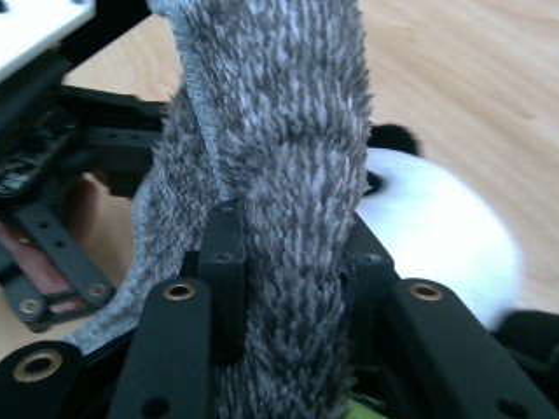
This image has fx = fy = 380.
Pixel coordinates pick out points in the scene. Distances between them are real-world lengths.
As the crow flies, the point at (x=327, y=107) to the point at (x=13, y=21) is 0.10 m.
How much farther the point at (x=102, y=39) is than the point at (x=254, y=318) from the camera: 0.29 m.
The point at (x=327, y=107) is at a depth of 0.09 m.
